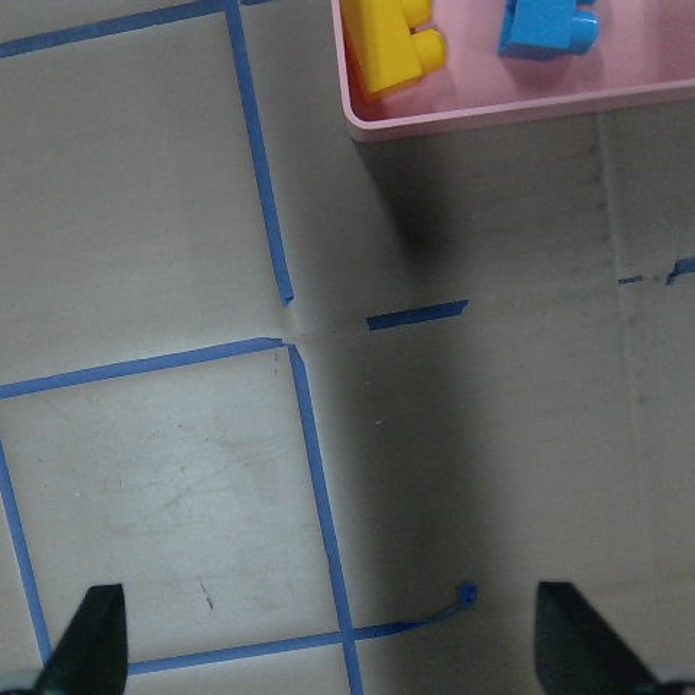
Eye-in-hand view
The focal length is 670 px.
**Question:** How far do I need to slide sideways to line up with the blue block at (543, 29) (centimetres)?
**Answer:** 15.2 centimetres right or so.

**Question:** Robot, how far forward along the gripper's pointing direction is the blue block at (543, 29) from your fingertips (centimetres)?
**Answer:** Roughly 29.5 centimetres.

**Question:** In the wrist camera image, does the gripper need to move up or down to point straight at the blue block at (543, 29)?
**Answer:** Go up to aim at the blue block at (543, 29).

